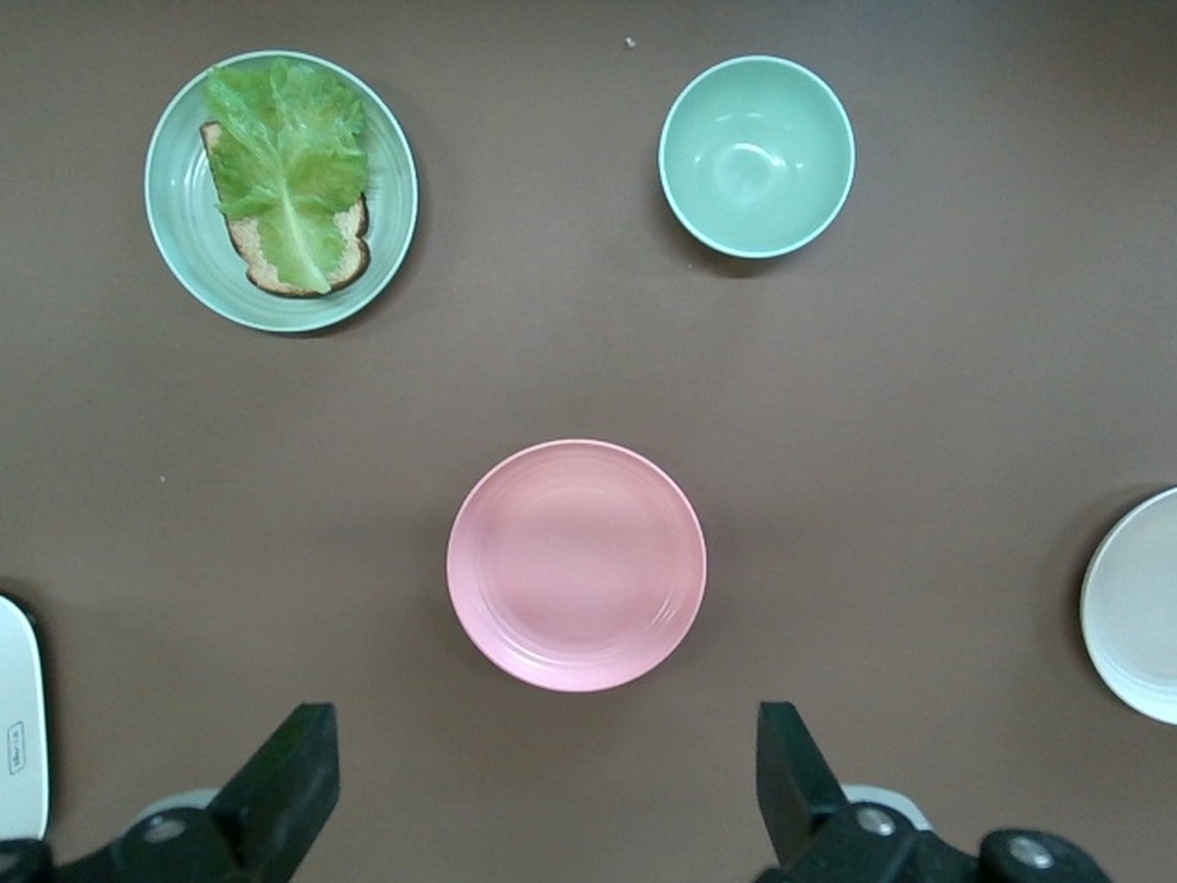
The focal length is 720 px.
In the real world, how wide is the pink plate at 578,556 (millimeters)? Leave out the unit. 197
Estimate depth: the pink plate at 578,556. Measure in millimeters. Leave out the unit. 564
